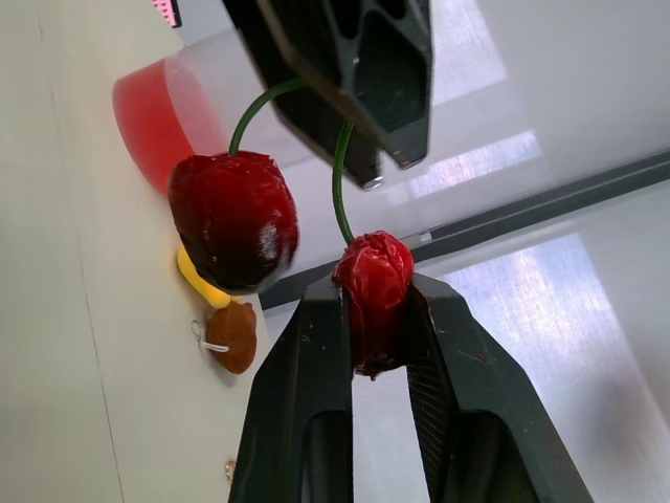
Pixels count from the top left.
Width across the red cherry @ (231, 201), please. Answer in inches. Format: JSON Answer: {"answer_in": 1.0}
Where along the depth axis is the stem @ (294, 84), counting from the camera? Answer in inches. Format: JSON Answer: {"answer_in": 3.5}
